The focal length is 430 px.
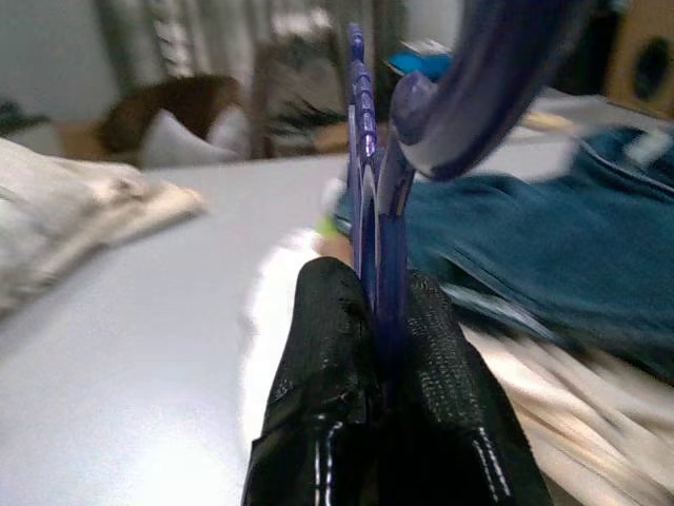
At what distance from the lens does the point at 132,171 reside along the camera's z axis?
60.2 cm

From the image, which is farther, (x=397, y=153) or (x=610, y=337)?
(x=610, y=337)

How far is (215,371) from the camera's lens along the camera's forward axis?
299 millimetres

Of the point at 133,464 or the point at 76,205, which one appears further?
the point at 76,205

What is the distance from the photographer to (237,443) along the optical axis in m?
0.242

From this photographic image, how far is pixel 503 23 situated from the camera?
0.040 meters

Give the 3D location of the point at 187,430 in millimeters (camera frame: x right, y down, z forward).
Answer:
(-90, 108, 257)

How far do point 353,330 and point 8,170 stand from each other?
1.689 ft

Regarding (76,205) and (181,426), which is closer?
(181,426)

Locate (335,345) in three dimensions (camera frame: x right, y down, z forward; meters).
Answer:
(0.000, 0.014, 0.062)

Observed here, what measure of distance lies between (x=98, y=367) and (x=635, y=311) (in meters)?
0.344

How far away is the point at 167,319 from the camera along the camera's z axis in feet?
1.174

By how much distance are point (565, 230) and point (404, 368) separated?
225 mm

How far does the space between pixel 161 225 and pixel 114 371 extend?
265 mm

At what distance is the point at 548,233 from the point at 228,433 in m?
0.223

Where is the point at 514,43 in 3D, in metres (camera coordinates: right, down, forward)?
(0.017, -0.020, 0.040)

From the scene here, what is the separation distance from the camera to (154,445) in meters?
0.250

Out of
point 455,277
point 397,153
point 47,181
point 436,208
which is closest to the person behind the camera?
point 397,153

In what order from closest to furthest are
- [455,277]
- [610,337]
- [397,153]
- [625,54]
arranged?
[397,153] < [610,337] < [455,277] < [625,54]

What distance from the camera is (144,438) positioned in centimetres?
25.6

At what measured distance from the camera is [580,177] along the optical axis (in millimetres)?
318

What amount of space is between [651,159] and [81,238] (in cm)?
54.4

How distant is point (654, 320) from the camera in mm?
201
